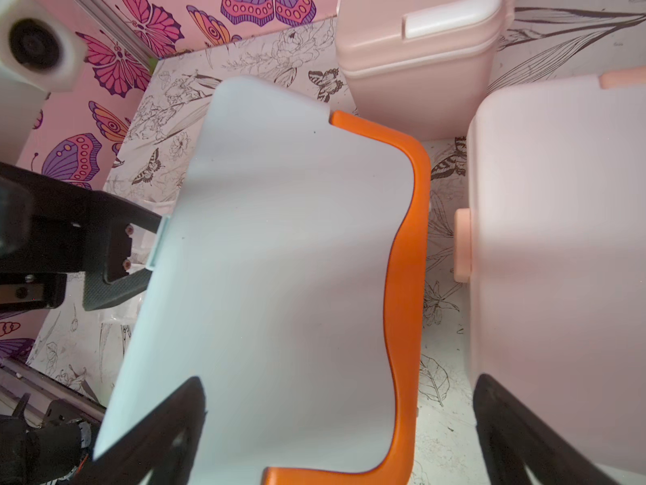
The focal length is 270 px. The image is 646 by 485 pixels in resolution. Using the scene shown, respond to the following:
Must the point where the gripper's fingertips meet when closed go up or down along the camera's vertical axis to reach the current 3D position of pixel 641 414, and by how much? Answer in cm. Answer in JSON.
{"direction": "down", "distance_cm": 2.4}

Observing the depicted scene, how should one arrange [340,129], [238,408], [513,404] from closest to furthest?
[513,404] → [238,408] → [340,129]

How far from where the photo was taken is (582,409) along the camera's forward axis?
0.126 metres

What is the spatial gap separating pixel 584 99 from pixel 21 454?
67.1 cm

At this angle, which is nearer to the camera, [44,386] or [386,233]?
[386,233]

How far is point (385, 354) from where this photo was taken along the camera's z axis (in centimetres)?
14.3

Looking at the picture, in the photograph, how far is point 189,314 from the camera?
0.486 feet

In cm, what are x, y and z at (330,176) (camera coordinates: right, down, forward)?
(0.5, -3.8, 16.6)

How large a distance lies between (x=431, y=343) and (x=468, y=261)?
14.9 cm

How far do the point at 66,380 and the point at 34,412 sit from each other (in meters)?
0.075

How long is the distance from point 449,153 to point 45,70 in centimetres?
37.0

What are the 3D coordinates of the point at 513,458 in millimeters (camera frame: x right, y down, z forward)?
(55, 58, 77)

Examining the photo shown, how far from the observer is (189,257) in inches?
6.10

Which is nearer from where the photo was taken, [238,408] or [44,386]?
[238,408]

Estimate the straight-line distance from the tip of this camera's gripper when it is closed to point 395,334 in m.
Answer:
0.060

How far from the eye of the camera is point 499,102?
7.24 inches

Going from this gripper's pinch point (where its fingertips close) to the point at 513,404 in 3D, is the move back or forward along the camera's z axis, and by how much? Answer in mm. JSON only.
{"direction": "back", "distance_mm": 20}

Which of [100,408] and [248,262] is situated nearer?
[248,262]

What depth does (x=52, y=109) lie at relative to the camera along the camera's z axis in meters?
0.614

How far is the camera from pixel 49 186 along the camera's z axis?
0.154m

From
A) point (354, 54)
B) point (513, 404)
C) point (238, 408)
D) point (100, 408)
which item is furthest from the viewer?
point (100, 408)

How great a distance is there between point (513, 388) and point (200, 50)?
34.31 inches

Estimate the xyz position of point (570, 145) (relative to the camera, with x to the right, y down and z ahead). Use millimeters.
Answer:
(151, -55, 157)

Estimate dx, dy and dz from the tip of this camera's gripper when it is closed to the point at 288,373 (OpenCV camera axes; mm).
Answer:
(-23, 14, 47)

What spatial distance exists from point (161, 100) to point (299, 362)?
0.742 metres

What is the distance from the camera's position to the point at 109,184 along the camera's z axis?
0.642 metres

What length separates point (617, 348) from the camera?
125 millimetres
